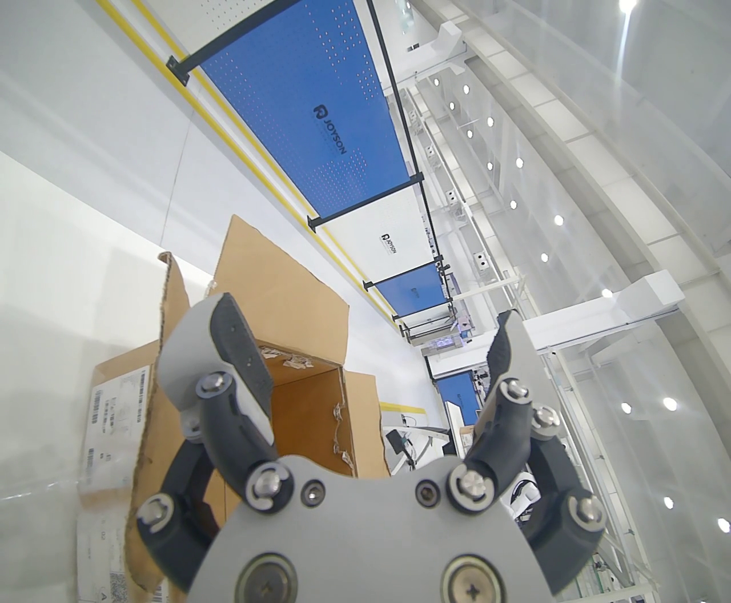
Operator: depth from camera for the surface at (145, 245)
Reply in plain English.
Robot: 1.3 feet from the camera.
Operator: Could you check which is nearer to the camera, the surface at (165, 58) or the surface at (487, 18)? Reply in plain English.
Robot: The surface at (165, 58) is in front.
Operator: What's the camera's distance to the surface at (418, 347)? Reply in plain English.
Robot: The surface at (418, 347) sits about 20.8 feet away.
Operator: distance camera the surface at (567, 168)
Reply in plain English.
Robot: It's about 19.2 feet away.
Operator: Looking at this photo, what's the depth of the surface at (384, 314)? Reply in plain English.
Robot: Estimated at 14.2 feet.
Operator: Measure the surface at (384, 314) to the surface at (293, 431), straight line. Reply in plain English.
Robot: They're about 12.6 feet apart.
